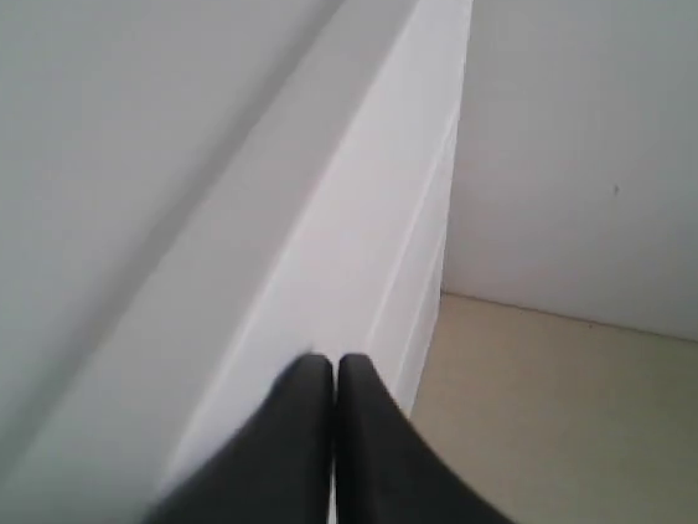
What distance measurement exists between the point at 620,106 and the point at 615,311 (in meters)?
0.149

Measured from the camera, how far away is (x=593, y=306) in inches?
15.06

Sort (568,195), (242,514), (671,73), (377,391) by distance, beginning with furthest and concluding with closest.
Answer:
(568,195)
(671,73)
(377,391)
(242,514)

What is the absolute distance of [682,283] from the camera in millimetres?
348

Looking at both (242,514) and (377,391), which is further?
(377,391)

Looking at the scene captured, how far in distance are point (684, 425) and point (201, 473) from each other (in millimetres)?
313

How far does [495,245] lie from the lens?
369 millimetres

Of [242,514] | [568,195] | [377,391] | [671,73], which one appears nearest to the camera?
[242,514]

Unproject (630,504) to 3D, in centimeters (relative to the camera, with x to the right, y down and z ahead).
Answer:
(13.3, 11.4, 30.0)

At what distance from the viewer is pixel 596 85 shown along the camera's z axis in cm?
27.2

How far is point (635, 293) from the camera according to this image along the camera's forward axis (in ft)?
1.197

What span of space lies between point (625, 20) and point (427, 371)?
20.5 centimetres

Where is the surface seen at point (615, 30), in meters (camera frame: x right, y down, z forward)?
(0.110, -0.095, 0.252)

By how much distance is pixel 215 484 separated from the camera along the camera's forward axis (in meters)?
0.075

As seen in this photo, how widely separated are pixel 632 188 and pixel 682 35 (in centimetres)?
8.3

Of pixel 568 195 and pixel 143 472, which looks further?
pixel 568 195

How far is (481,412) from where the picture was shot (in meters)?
0.336

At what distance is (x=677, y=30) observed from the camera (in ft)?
0.803

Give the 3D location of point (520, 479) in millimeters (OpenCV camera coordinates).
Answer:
(84, 107, 311)

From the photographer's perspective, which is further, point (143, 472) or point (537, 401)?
point (537, 401)

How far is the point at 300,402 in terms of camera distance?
96mm

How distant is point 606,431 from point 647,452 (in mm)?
20

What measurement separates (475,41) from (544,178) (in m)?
0.085
